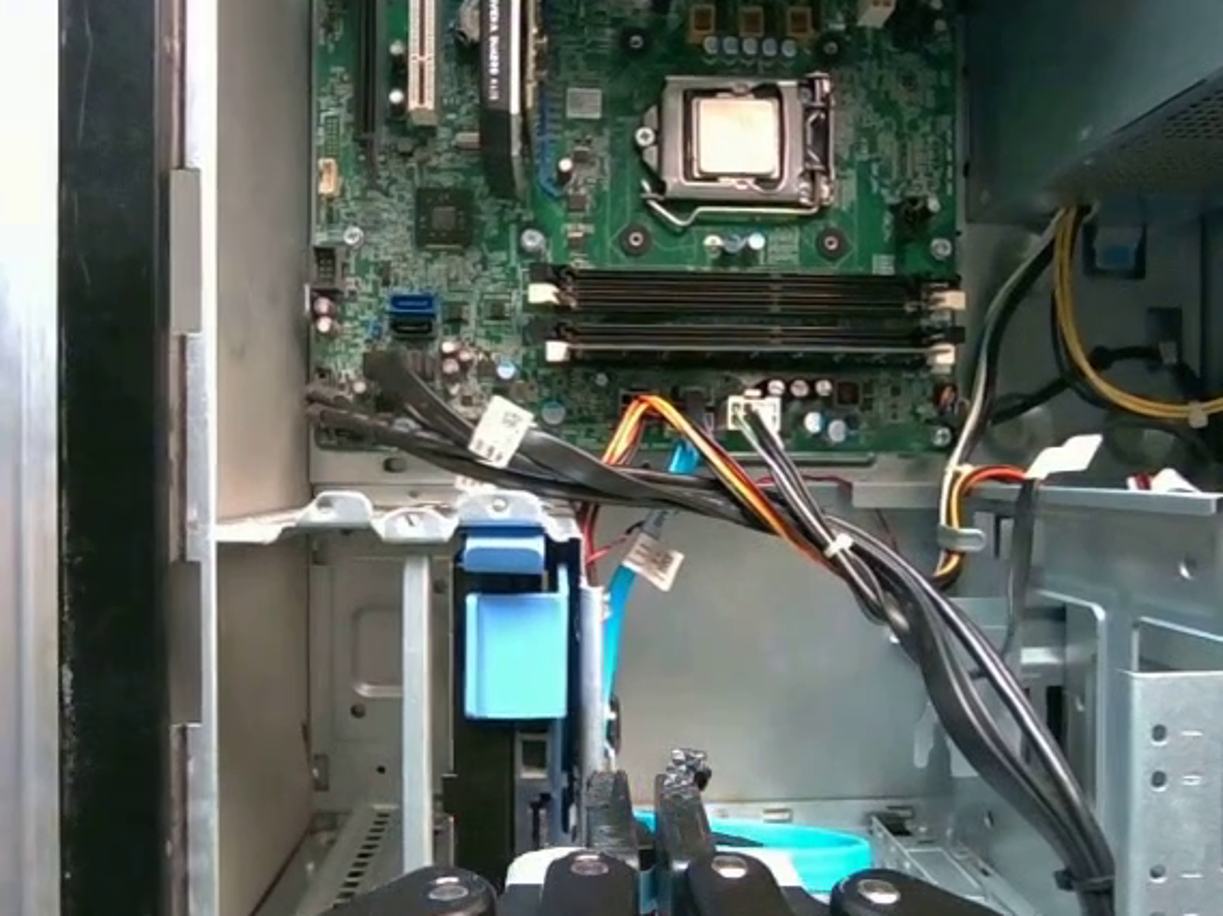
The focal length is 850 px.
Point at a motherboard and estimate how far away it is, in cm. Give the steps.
Position in the image: (622, 173)
Edges: (317, 204), (955, 204)
Size in the image = 955 − 317 = 638 px
Actual size ≈ 24.2 cm
Depth = focal length × actual size / size in the image = 850 × 24.2 / 638 = 32.2 cm
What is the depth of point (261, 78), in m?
0.26
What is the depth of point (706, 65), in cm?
31.9
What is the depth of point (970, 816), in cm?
32.0
